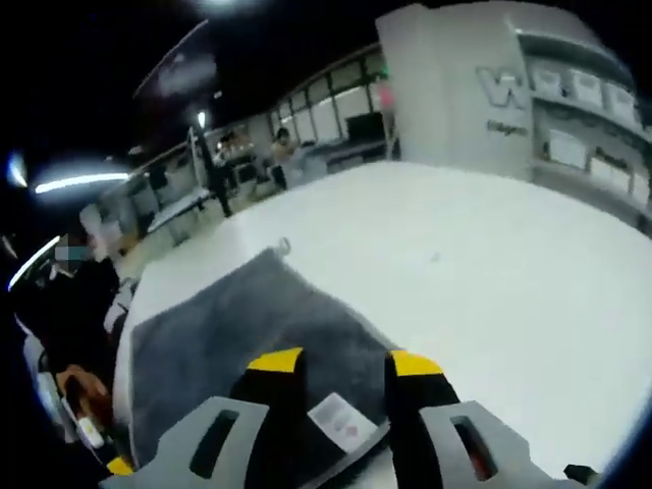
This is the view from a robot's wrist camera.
<question>Compute the norm of the vector from point x=376, y=145 to point x=302, y=95. Report lengths in cm. Round it. Don't use digits.</question>
<answer>three hundred twenty-three centimetres</answer>
<question>Could you estimate how far point x=376, y=145 is from the camera in cm? Round it. Don't use digits.</question>
<answer>two hundred forty-five centimetres</answer>
<question>How much distance separates the camera from point x=455, y=309 in cm? Round it. Don't use digits.</question>
<answer>twenty-one centimetres</answer>
<question>Let me know the depth of point x=302, y=95. Report lengths in cm. Round it. Don't use digits.</question>
<answer>four hundred twelve centimetres</answer>
<question>Which of the two, point x=480, y=240 or point x=253, y=228, is further from the camera?</question>
<answer>point x=253, y=228</answer>
